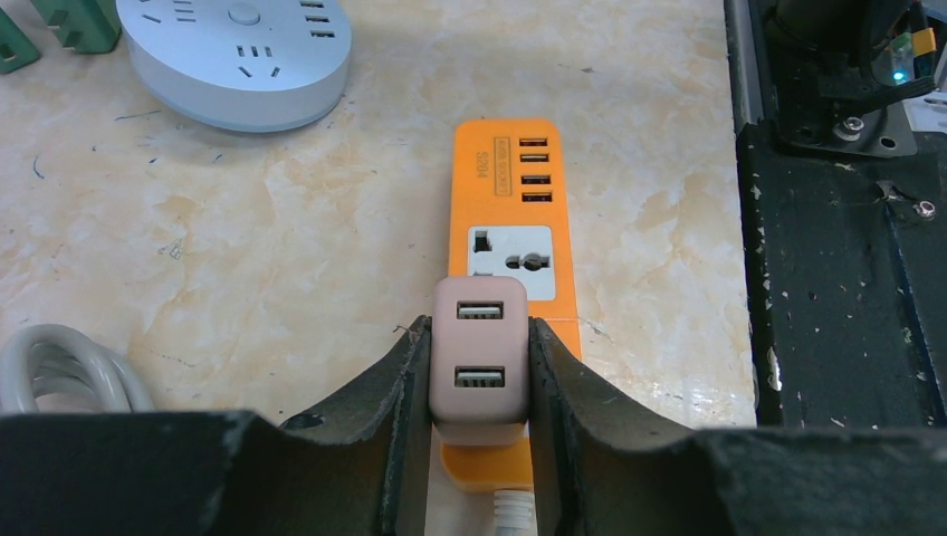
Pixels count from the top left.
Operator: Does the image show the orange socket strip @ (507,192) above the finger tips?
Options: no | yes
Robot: yes
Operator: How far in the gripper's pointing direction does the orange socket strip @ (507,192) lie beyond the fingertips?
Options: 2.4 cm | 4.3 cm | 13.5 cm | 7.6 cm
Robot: 7.6 cm
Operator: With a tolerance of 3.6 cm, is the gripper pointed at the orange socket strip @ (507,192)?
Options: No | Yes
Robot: Yes
